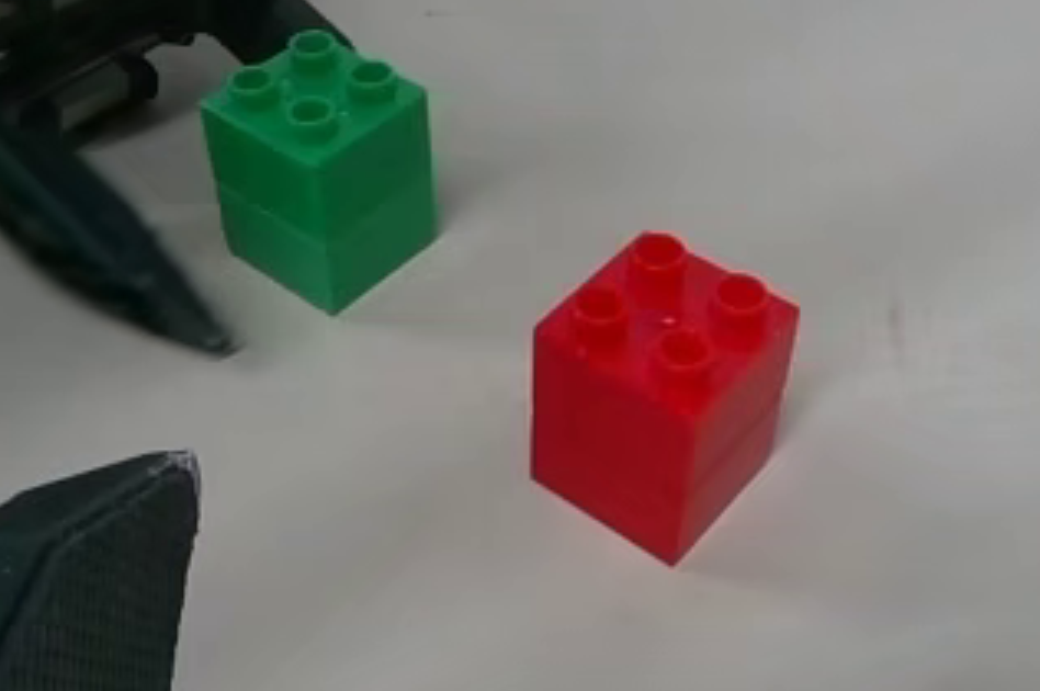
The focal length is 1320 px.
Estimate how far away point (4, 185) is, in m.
0.248
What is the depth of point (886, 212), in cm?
26.9
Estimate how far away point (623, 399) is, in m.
0.193
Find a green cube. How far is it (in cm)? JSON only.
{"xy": [320, 149], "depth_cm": 22.8}
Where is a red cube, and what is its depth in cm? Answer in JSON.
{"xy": [663, 360], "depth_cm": 18.8}
